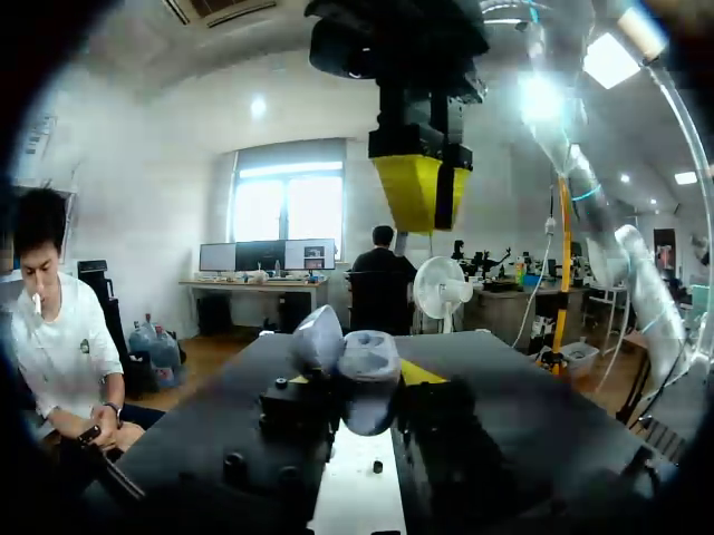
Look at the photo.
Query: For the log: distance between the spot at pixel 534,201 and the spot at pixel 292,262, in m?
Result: 3.397
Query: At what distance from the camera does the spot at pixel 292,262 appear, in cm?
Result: 248.0
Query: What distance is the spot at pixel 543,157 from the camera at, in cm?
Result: 253.0
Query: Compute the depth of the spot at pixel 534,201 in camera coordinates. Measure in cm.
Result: 267.5
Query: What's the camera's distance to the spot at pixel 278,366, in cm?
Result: 44.5
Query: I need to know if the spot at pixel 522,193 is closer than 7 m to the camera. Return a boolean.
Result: true
